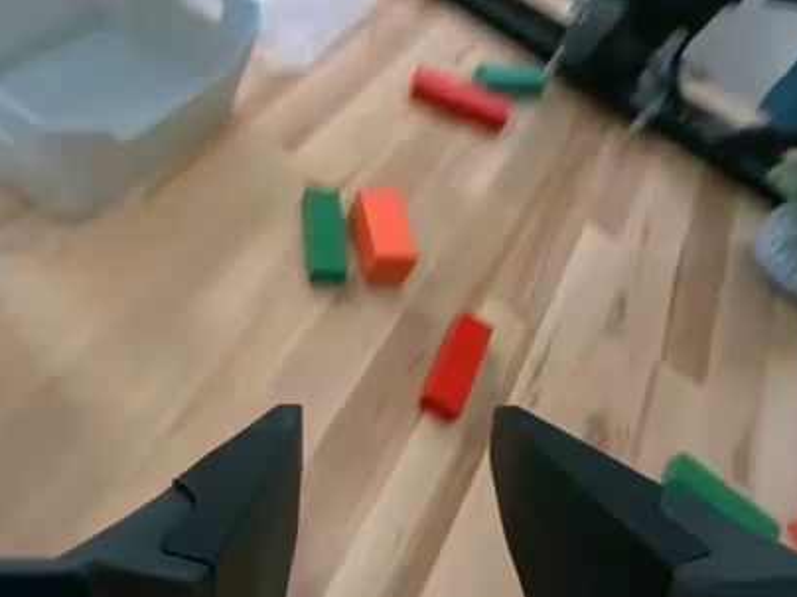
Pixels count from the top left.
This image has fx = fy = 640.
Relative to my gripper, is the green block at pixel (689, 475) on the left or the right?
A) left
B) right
B
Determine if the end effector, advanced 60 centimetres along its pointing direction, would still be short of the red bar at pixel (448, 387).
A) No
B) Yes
A
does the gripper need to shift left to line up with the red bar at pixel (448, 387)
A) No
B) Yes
A
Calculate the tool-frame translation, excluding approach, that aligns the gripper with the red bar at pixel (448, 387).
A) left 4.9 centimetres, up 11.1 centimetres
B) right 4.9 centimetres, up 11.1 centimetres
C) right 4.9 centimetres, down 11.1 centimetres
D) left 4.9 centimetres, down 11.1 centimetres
C
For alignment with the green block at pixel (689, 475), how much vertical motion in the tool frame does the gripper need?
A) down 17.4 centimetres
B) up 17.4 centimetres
A
